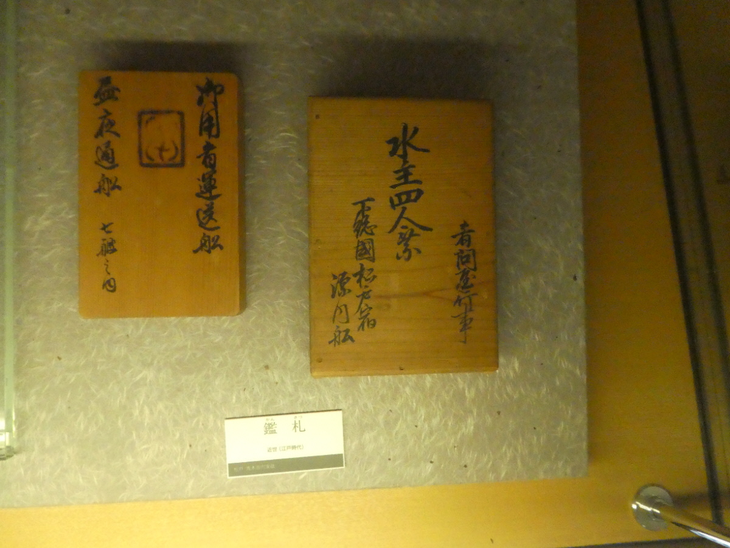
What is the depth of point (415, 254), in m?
0.41
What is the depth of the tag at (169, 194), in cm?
42.2
